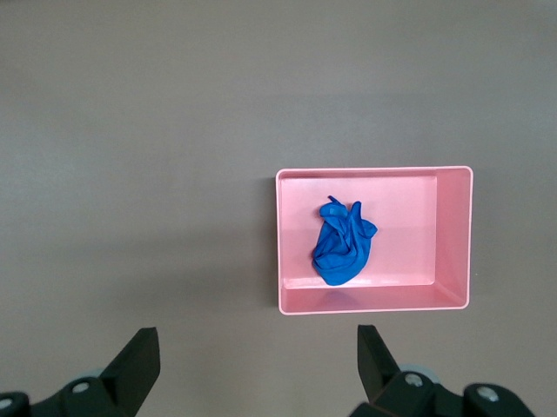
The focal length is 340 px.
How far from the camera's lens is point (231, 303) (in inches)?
25.77

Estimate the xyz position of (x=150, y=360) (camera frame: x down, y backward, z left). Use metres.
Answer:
(0.064, -0.140, 0.055)

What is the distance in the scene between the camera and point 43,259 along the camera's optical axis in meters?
0.638

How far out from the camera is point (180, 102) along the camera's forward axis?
2.025 feet

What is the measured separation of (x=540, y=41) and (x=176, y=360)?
921mm

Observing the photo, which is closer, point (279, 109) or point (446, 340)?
point (279, 109)

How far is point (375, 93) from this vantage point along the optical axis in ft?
2.046

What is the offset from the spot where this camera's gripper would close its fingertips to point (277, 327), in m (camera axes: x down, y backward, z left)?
(0.171, -0.497, -0.004)

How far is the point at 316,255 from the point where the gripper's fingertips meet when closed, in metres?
0.473

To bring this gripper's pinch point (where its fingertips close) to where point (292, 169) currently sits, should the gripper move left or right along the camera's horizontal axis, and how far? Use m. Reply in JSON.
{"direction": "right", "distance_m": 0.030}

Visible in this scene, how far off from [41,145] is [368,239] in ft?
2.075

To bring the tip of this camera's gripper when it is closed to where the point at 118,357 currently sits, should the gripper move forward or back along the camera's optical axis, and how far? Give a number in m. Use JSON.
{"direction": "back", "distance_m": 0.040}

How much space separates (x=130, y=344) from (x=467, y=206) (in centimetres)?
57.2

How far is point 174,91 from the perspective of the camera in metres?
0.615

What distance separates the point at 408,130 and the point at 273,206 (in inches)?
11.46

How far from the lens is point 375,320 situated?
0.664 metres

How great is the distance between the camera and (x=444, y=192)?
24.45 inches

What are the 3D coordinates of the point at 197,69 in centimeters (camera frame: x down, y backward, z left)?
(-25.8, -61.2, 15.1)

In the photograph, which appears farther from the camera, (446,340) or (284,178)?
(446,340)

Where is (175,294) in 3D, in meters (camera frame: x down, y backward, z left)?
(0.165, -0.650, 0.204)

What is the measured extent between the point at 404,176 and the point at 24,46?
0.734 m

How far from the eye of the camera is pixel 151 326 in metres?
0.655

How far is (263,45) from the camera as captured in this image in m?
0.611

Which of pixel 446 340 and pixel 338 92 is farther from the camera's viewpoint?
pixel 446 340

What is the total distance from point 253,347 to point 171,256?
0.242 metres
